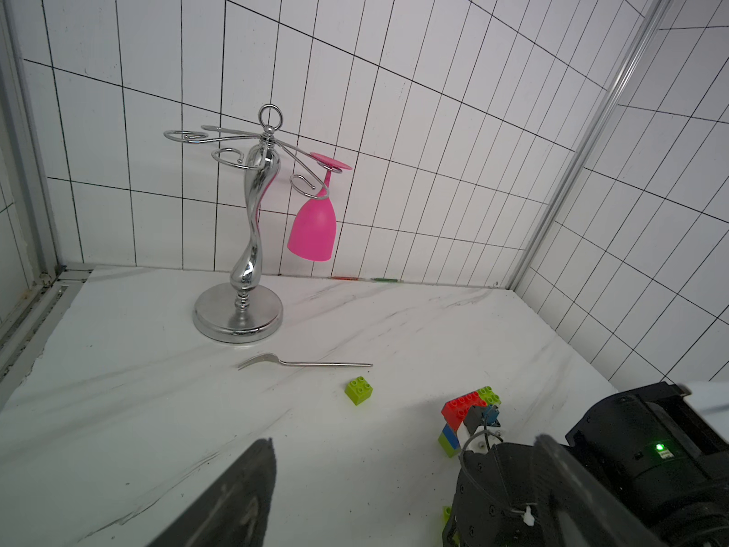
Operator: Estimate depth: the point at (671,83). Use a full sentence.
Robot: From the viewpoint of this photo, the point at (671,83) is 674 millimetres away.
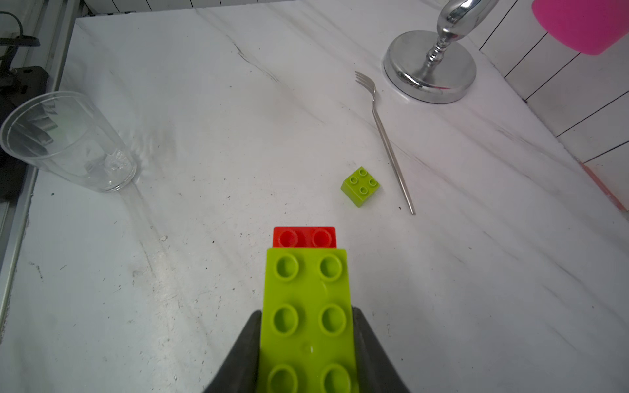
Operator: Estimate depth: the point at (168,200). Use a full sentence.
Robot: From the viewpoint of this photo, the point at (168,200) is 253 millimetres away.
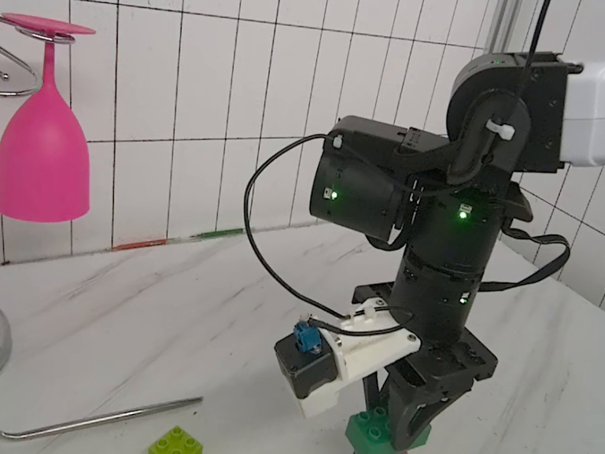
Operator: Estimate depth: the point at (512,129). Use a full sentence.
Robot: From the viewpoint of this photo, the point at (512,129) is 287 millimetres away.
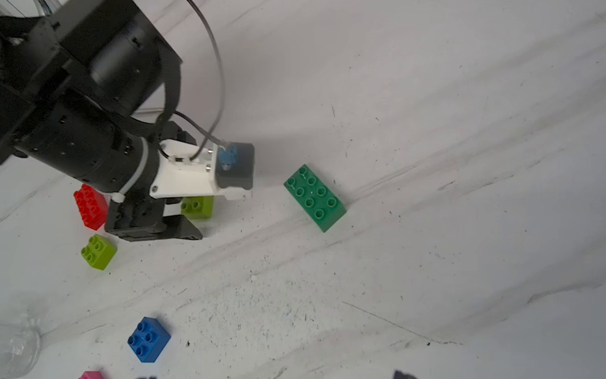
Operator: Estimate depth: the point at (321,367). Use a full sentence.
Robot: From the viewpoint of this photo, the point at (321,367) is 300 millimetres away.
